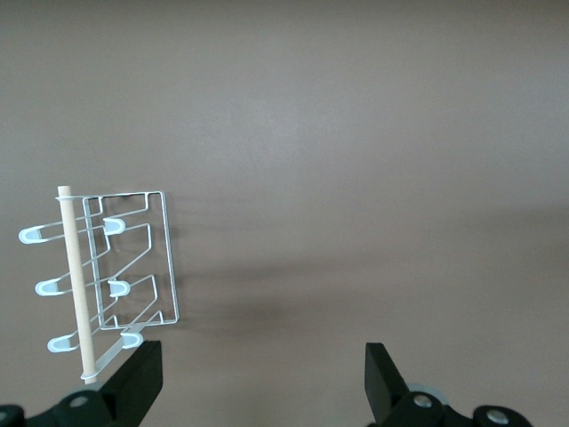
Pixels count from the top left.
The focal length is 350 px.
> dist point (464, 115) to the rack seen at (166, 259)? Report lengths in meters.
0.559
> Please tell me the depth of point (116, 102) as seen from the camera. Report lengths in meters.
0.555
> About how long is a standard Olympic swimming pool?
A standard Olympic swimming pool is 50 metres long.
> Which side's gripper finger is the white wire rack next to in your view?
The left one
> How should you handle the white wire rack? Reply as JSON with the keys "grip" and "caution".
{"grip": "close gently on a sturdy part of the frame", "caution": "avoid bending the thin wires or snagging them on your fingers"}
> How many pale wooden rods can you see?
There is one pale wooden rod.
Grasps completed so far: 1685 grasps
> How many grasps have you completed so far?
1685 grasps
